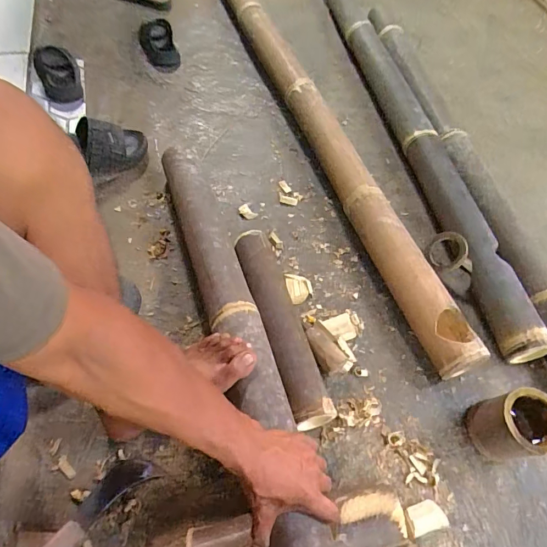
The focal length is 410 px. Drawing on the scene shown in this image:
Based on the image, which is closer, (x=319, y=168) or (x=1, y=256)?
(x=1, y=256)

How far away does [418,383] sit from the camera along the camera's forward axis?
68.1 centimetres

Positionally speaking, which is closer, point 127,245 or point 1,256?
point 1,256

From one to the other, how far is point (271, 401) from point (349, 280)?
32.0 cm

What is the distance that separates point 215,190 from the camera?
0.905m

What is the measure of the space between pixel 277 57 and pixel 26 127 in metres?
1.062

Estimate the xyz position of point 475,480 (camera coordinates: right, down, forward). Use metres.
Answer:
(0.301, 0.309, 0.595)

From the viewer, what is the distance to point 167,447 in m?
0.604

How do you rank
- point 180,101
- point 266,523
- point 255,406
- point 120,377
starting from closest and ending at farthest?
point 120,377 → point 266,523 → point 255,406 → point 180,101

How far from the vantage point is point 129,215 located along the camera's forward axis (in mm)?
833

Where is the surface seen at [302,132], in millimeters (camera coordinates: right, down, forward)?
(73, -348, 1014)

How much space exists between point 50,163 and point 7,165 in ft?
0.094

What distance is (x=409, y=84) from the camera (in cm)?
109.6

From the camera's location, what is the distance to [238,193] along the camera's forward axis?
2.981ft

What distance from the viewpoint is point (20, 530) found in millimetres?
522

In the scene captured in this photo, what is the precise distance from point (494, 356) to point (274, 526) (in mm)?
480

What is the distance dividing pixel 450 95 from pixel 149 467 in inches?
43.76

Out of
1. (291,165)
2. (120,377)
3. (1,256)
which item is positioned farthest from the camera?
(291,165)

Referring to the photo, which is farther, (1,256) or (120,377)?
(120,377)

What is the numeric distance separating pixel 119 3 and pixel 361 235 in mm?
992

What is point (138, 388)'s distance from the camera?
353 mm

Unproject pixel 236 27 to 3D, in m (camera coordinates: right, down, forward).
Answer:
(-0.124, -0.826, 1.388)

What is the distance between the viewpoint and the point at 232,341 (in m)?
0.590
